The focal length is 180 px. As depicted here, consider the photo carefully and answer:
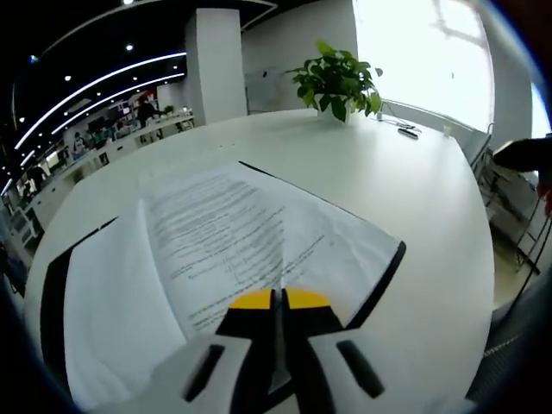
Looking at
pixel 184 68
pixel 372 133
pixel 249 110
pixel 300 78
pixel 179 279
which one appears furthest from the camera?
pixel 184 68

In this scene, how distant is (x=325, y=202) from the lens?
0.657 feet

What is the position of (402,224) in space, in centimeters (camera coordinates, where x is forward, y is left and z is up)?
(17.9, -14.8, -2.1)

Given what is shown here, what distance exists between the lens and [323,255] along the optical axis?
140 millimetres

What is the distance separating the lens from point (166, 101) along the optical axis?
183.62 inches

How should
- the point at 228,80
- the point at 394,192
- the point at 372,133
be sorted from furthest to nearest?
the point at 228,80
the point at 372,133
the point at 394,192

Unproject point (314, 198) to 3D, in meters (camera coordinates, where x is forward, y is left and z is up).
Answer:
(0.208, -0.042, 0.009)

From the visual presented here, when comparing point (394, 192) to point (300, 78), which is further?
point (300, 78)

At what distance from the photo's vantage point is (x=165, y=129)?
12.172 ft

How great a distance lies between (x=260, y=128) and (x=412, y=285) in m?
0.640

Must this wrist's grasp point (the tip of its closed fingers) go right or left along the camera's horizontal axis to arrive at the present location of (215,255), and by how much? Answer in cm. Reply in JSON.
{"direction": "left", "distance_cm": 5.8}

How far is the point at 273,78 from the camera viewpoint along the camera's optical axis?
8.535 ft

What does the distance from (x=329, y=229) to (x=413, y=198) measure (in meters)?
0.172

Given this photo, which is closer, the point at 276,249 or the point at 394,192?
the point at 276,249

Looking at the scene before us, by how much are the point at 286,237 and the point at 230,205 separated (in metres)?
0.083

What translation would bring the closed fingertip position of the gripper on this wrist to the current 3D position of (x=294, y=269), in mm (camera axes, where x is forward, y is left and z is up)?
(16, -9, 11)

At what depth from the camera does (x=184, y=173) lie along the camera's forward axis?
0.328m

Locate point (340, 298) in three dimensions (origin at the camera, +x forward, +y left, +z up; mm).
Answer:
(107, -42, -63)

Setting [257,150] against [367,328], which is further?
[257,150]

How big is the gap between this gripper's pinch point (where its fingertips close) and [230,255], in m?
0.056

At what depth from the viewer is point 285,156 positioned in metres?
0.360

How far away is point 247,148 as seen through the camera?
0.421m

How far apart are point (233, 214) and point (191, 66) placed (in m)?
3.112

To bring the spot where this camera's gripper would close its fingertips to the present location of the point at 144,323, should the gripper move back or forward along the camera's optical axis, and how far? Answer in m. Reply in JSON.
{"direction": "back", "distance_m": 0.026}

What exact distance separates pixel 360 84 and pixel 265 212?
613 millimetres

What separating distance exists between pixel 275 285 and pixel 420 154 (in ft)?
1.798

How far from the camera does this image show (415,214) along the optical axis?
192 millimetres
